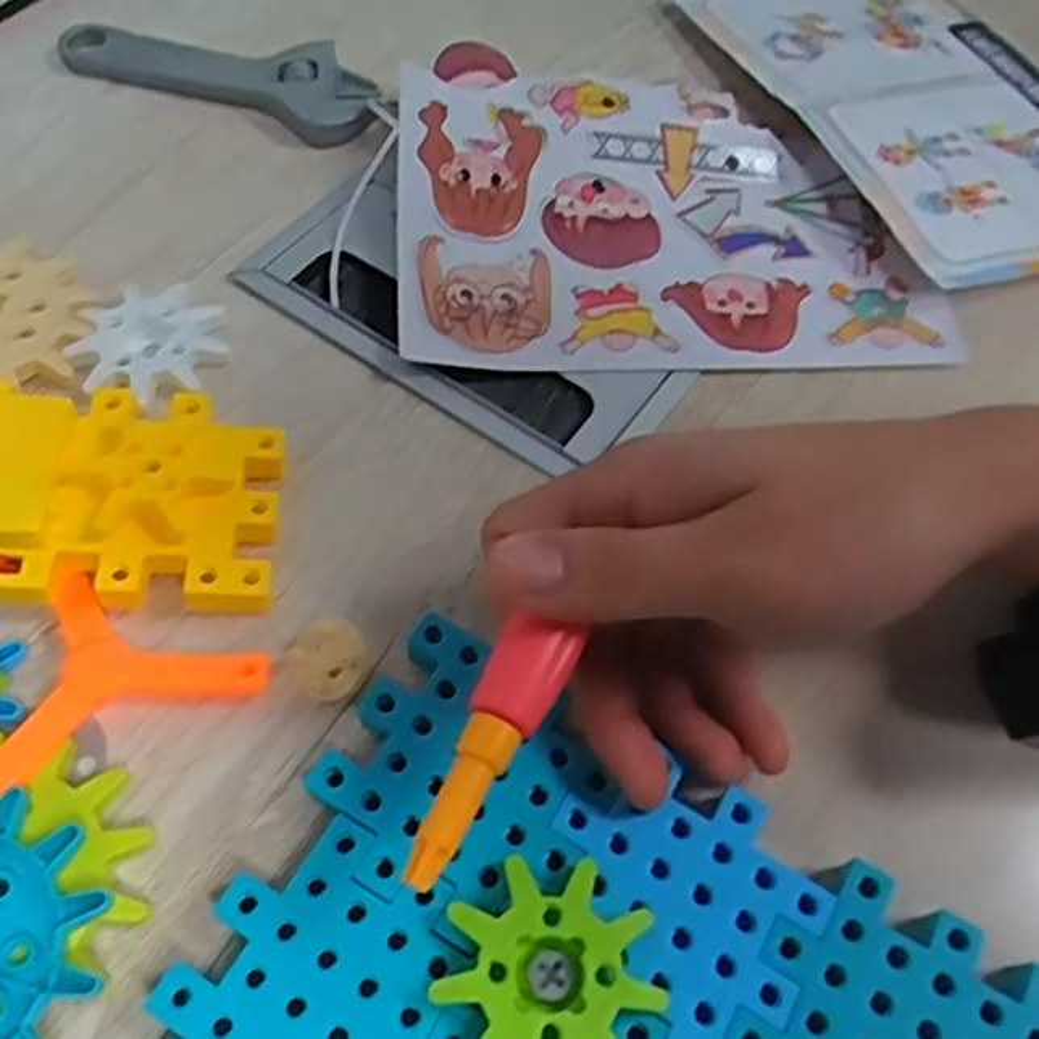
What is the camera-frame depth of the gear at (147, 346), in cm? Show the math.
Opposite edges: (64, 349), (229, 349)
Physical span across the line of sight: about 5.6 cm
Span in the image = 229 - 64 = 165 px
Focal length: about 970 px
Depth = focal length * physical span / span in the image = 970 * 5.6 / 165 = 32.9 cm
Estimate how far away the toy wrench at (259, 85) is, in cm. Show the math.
Opposite edges: (72, 26), (375, 119)
Physical span across the line of sight: about 13.3 cm
Span in the image = sqrt((375 - 72)^2 + (119 - 26)^2) = 317 px
Depth = focal length * physical span / span in the image = 970 * 13.3 / 317 = 40.7 cm
